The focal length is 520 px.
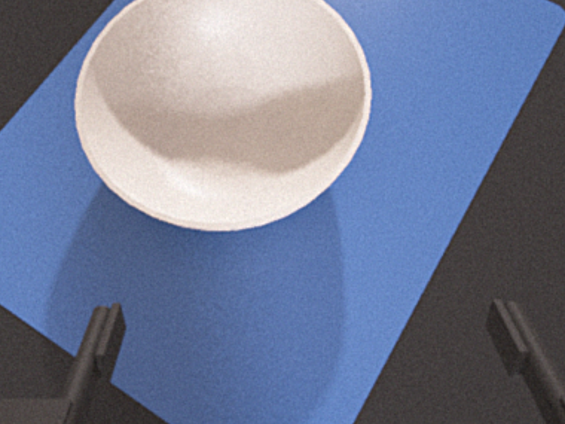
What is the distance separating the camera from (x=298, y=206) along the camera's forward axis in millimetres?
259

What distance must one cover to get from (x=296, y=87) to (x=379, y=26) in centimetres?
8.0

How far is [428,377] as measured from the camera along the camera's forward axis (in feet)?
0.925

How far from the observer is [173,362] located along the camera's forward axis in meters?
0.283

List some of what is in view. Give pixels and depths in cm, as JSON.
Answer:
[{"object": "bowl", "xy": [223, 100], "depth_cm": 33.4}]

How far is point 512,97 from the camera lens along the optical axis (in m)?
0.339

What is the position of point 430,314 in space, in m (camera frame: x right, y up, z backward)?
(0.082, -0.057, -0.293)

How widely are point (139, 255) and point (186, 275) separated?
32 mm

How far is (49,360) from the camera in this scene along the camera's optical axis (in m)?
0.284

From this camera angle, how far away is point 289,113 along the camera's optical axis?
0.330 meters

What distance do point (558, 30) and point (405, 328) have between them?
229 millimetres

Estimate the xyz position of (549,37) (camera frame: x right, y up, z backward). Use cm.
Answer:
(17.8, 11.6, -35.5)

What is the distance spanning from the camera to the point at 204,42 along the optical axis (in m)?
0.334

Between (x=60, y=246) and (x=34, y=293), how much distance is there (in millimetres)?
31

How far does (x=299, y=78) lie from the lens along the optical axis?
330mm
